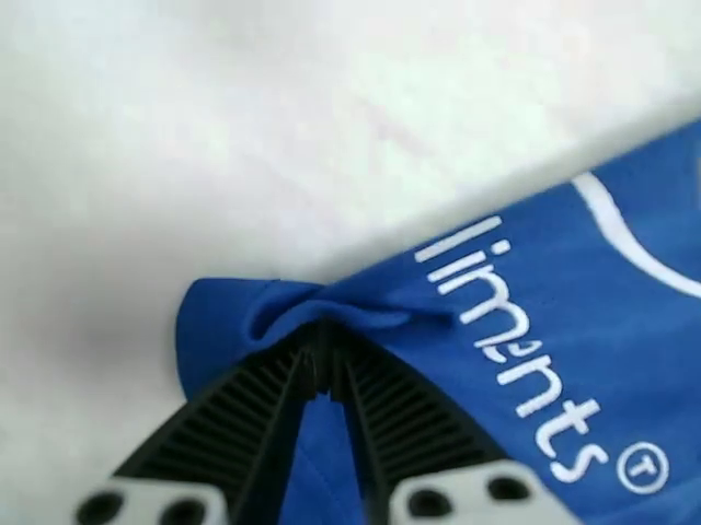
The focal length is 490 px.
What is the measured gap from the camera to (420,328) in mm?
134

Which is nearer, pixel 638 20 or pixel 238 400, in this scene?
pixel 238 400

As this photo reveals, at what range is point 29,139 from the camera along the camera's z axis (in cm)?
11.5

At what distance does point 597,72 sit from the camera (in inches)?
5.45

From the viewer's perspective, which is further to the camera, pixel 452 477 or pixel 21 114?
pixel 21 114

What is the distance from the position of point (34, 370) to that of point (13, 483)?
3.8cm

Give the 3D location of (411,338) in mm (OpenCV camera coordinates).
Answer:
(17, 21, 134)

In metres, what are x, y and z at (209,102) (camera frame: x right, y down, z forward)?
(-0.033, -0.038, 0.116)

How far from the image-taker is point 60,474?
5.54 inches

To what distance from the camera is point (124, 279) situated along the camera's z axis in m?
0.127

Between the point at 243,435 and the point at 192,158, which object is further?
the point at 192,158

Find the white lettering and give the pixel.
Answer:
[515, 340]

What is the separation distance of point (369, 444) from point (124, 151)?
8.7cm

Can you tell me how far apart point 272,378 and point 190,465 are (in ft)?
0.088

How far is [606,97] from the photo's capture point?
140mm

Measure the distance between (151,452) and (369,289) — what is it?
64 millimetres

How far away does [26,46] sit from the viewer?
0.356 feet

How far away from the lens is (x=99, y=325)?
0.430 ft
